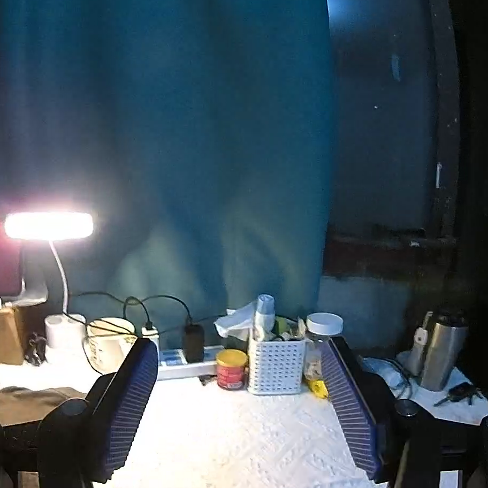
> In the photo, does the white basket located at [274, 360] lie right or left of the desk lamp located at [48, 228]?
right
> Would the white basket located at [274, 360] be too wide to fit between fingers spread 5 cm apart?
yes
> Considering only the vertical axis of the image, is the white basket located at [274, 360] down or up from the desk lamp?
down
